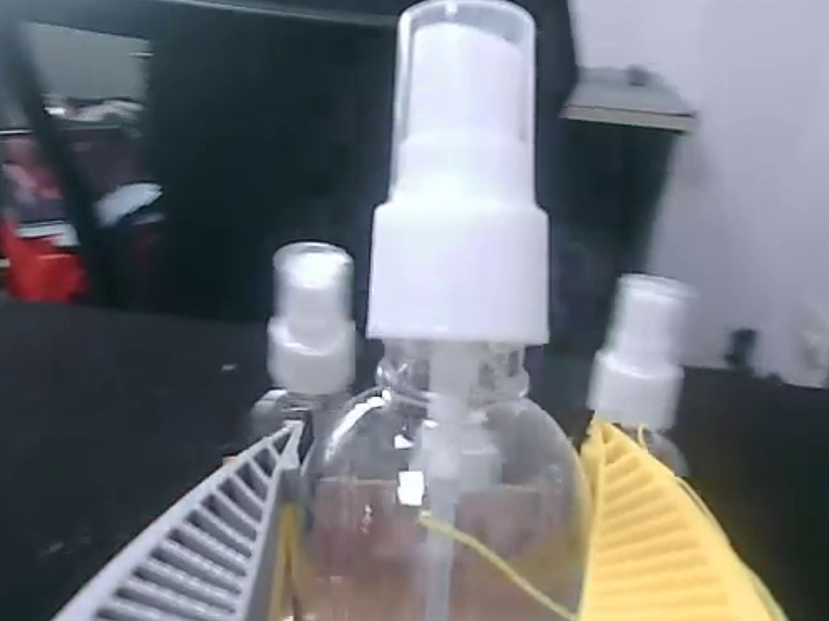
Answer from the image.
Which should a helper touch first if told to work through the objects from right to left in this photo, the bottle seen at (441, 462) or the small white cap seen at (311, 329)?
the bottle

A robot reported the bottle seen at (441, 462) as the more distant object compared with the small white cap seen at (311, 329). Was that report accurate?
no

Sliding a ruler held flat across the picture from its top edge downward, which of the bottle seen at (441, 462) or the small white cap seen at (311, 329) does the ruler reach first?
the small white cap

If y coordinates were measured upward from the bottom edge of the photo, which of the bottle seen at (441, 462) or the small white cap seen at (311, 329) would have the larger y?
the small white cap

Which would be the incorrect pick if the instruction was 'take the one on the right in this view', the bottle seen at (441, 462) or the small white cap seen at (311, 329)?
the small white cap

